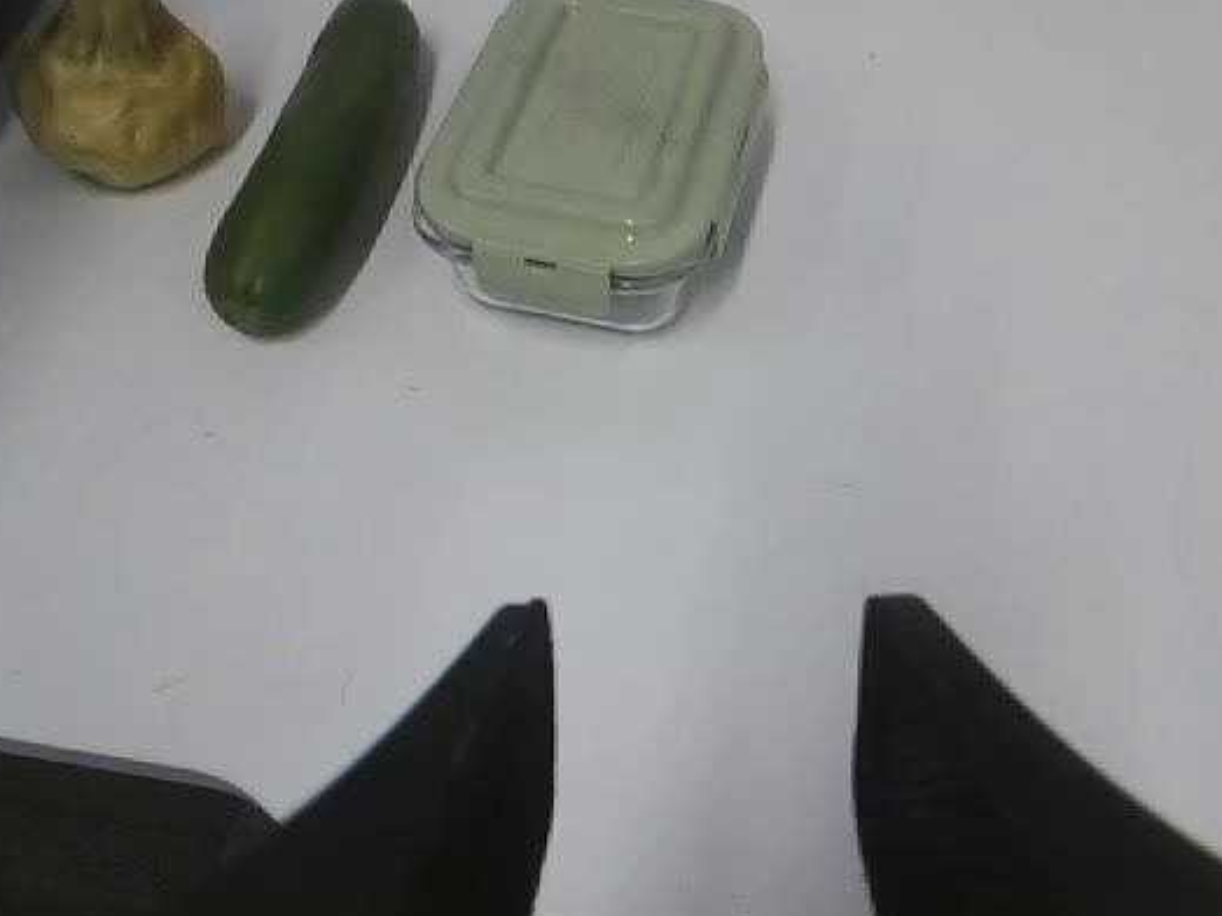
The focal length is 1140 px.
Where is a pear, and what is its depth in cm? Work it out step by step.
Location: (117, 85)
Edges: (39, 144), (184, 23)
Size in the image = √((184 - 39)² + (144 - 23)²) = 189 px
Actual size ≈ 6.9 cm
Distance from the camera = focal length · actual size / size in the image = 1140 · 6.9 / 189 = 41.6 cm
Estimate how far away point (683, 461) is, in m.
0.398
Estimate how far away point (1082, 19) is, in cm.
54.2
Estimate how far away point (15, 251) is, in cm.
43.5
